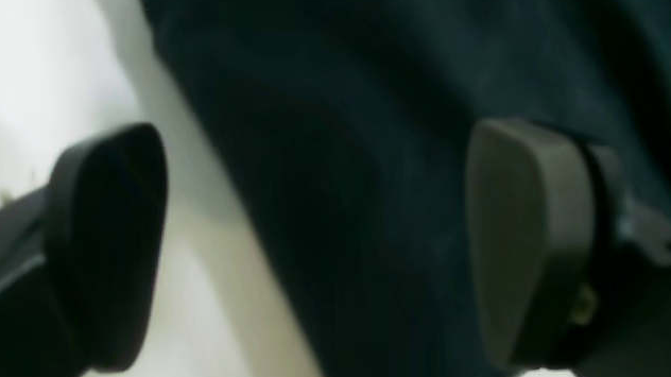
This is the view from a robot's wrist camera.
The distance from the camera to the point at (293, 339) is 19cm.
The point at (45, 9) lies at a distance from the point at (41, 38) of about 1cm.
The camera sees the point at (168, 330) at a depth of 19cm.
In this image, the depth of the point at (45, 9) is roughly 18cm.
The picture puts the point at (41, 38) at a depth of 18cm.
From the point at (195, 305) to the point at (293, 339) it is 3cm.
